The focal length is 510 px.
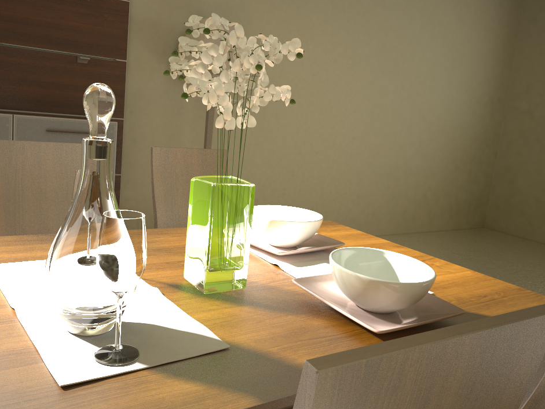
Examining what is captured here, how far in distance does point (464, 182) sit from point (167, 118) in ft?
12.7

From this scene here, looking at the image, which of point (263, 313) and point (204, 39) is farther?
point (204, 39)

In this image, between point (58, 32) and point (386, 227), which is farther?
point (386, 227)

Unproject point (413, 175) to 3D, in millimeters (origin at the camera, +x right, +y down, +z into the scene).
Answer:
(1545, -315, 5651)

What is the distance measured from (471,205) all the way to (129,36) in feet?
15.1

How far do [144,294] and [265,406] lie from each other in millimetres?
444

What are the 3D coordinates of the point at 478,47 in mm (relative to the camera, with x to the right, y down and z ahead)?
(2339, -1784, 5835)

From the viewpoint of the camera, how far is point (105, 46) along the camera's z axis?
3512 millimetres

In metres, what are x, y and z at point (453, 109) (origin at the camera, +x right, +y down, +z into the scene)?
(2.05, -1.07, 5.81)

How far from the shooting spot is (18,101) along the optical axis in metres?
3.28

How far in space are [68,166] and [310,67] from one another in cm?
311

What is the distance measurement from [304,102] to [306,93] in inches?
3.3

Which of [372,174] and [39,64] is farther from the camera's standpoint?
[372,174]

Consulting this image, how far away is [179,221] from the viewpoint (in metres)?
2.11

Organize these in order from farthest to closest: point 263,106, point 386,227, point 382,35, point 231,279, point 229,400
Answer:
point 386,227 → point 382,35 → point 263,106 → point 231,279 → point 229,400

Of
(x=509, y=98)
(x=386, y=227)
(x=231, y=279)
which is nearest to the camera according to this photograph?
(x=231, y=279)

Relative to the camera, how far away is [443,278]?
1.46 m

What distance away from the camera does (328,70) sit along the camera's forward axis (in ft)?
15.4

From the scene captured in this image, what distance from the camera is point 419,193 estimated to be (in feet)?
18.9

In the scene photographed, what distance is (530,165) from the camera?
20.1 feet

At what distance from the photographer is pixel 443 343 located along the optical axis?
1.55ft

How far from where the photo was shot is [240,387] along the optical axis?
2.56 feet

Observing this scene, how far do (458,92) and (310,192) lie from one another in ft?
7.46
